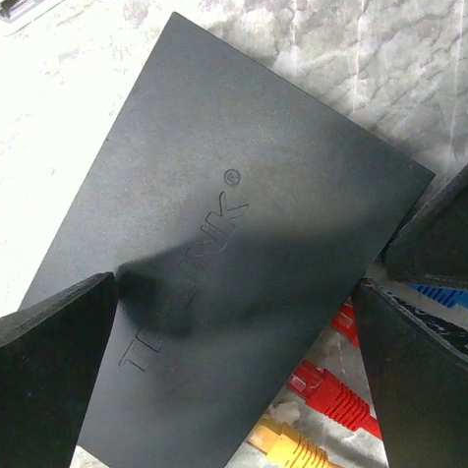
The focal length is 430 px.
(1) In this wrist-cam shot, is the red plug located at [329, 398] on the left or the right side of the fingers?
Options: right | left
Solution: right
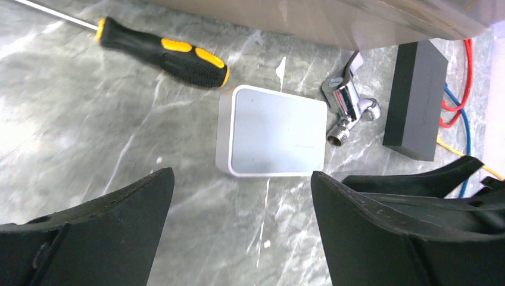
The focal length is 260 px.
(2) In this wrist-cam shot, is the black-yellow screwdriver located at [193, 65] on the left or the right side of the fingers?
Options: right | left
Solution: left
